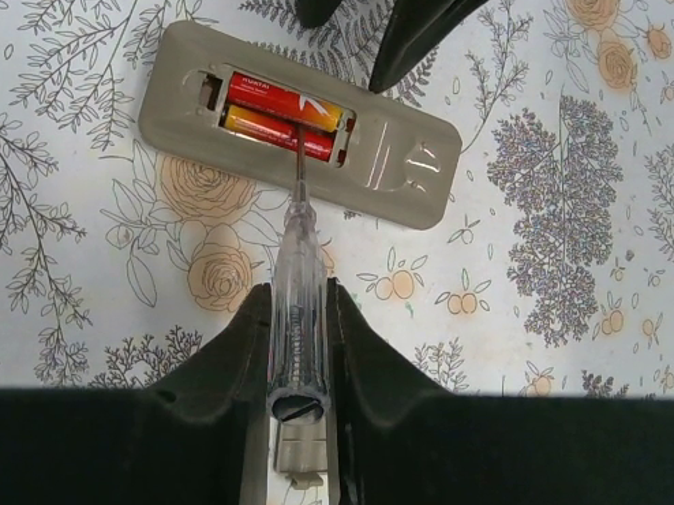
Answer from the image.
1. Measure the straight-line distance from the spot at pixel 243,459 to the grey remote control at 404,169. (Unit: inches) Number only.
6.9
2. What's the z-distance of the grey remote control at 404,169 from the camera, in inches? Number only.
8.8
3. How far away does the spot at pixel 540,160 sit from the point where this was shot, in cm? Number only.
27.8
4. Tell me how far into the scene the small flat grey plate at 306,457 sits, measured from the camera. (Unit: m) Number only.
0.223
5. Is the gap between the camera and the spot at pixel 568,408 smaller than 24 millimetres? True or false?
False.
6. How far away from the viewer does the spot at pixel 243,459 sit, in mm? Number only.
65
